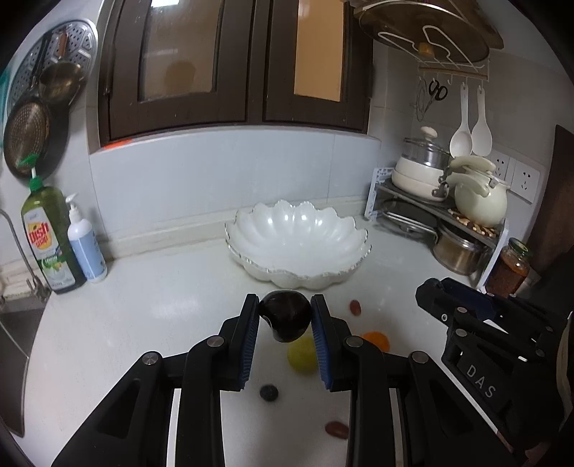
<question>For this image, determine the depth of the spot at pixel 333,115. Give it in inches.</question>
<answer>22.0 in</answer>
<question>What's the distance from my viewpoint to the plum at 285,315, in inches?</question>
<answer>4.3 in</answer>
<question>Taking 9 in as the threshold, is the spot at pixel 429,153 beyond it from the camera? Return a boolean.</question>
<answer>true</answer>
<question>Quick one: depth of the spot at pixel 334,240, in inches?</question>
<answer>19.4 in</answer>
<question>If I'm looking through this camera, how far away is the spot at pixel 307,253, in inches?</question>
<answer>18.7 in</answer>
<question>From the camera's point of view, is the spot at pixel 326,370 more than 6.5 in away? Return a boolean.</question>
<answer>false</answer>
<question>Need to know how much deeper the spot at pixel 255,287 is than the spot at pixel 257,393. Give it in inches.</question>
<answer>6.5 in</answer>
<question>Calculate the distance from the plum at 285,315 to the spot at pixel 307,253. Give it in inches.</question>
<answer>14.5 in</answer>
